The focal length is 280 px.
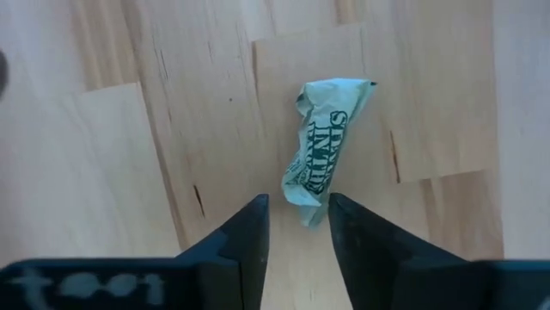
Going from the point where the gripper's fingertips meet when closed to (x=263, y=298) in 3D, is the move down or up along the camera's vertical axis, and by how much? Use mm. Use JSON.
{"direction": "down", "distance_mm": 41}

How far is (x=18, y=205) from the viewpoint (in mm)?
118

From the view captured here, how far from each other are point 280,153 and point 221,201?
0.031m

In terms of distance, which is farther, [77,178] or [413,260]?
[77,178]

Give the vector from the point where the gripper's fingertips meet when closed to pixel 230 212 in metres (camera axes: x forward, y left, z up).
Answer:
(0.004, 0.029, -0.003)

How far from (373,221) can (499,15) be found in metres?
0.087

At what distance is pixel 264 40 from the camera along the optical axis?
4.05 inches

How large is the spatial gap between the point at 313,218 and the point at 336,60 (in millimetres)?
60

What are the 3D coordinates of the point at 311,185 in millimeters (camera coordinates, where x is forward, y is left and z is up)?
(96, -12, -9)

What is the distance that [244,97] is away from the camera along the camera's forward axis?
0.106 meters

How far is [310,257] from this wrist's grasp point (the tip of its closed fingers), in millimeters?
23

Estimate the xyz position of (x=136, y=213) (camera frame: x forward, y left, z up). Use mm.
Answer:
(116, 59, -23)

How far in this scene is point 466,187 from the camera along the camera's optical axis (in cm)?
10.7

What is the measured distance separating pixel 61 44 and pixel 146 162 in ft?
0.182

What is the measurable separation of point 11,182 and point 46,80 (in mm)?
47

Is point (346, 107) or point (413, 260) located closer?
point (413, 260)

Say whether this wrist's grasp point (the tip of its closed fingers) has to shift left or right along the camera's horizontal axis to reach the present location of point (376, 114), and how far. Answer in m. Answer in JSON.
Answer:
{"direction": "right", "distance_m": 0.027}

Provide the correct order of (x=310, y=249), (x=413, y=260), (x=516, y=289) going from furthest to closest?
1. (x=310, y=249)
2. (x=413, y=260)
3. (x=516, y=289)

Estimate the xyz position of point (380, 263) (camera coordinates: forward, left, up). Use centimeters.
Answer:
(6.6, -2.5, -2.5)

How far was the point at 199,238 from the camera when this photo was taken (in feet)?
0.382

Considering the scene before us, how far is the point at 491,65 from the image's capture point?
0.328 ft

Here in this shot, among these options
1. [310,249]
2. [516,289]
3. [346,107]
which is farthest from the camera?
[310,249]

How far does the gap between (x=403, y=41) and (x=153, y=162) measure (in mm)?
106

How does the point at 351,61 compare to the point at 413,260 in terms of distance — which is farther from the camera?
the point at 351,61

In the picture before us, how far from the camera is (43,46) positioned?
0.107m

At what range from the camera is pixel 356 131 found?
106 millimetres

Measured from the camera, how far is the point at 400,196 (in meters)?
0.109
